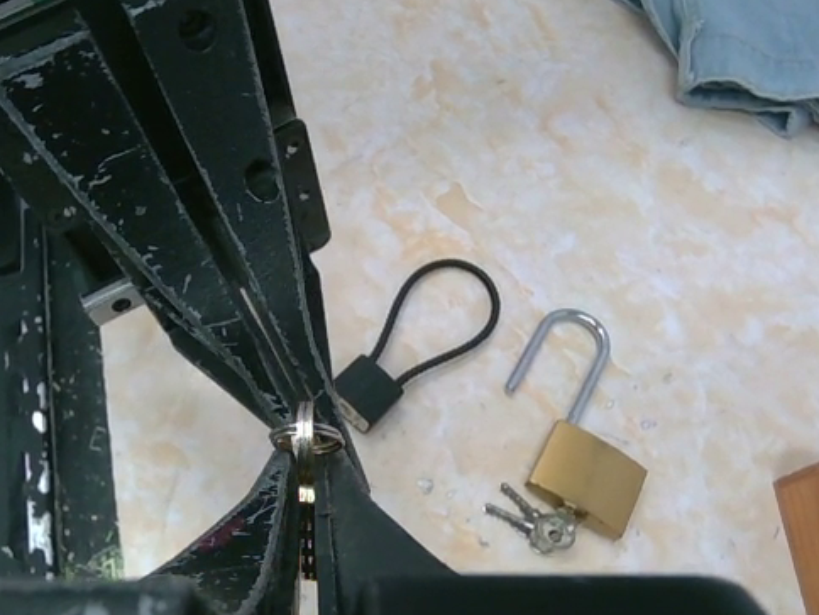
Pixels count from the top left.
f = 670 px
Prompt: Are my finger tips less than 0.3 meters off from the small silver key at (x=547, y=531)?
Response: Yes.

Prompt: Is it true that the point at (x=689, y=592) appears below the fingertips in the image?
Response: Yes.

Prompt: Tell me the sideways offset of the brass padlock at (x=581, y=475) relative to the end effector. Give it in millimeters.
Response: Right 140 millimeters.

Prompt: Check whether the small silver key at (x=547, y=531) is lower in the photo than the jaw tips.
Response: Yes.

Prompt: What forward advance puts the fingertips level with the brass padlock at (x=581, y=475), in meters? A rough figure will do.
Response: 0.11 meters.

